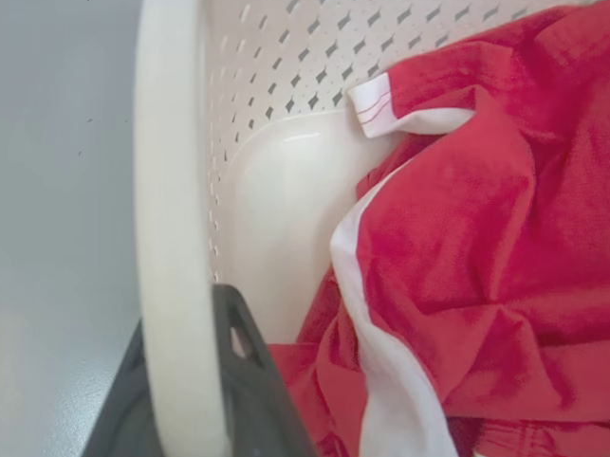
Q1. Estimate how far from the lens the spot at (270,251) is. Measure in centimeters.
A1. 21.6

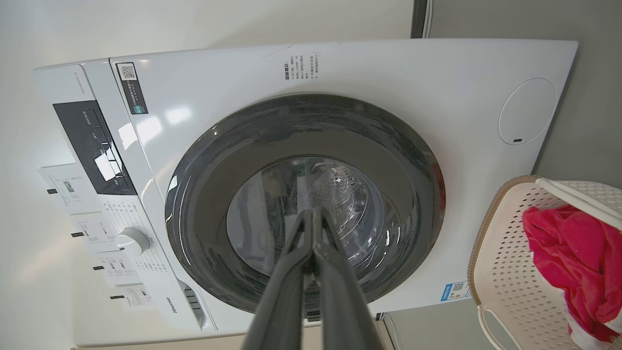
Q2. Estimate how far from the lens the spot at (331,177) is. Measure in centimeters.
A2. 41.2

